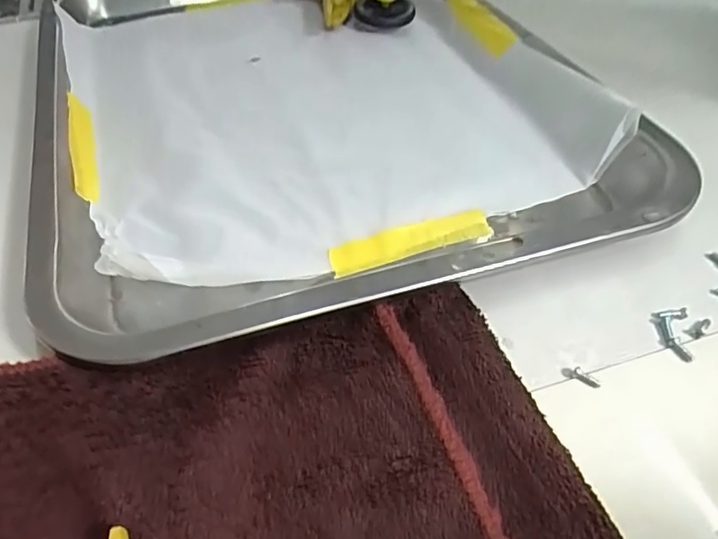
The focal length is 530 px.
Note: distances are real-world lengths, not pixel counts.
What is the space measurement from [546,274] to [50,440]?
0.186m

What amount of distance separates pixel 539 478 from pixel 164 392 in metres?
0.115

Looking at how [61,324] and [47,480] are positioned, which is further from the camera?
[61,324]

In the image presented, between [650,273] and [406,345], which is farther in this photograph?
[650,273]

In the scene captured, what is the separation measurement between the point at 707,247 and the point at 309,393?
17.1cm

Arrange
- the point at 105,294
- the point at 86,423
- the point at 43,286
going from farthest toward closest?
the point at 105,294, the point at 43,286, the point at 86,423

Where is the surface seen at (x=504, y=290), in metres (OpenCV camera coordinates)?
(0.055, 0.009, 0.209)

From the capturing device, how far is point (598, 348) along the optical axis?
0.628ft

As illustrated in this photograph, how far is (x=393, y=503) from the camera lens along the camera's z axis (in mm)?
141

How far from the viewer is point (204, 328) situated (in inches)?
6.55

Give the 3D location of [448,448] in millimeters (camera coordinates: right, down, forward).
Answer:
(26, 52, 151)

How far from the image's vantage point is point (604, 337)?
0.636 ft

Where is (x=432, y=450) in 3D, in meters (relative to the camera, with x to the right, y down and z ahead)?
(0.021, 0.053, 0.151)

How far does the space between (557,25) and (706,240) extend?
248 mm

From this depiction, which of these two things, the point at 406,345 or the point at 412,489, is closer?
the point at 412,489

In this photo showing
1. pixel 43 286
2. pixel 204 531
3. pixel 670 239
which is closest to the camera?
pixel 204 531

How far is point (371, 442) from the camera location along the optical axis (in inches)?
6.05

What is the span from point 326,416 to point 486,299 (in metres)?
0.080

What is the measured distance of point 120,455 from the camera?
0.144 meters

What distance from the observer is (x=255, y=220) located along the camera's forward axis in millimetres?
230

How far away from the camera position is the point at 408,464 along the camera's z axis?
0.149 meters

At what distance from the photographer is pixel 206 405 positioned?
0.155 meters

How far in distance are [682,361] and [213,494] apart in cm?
16.0
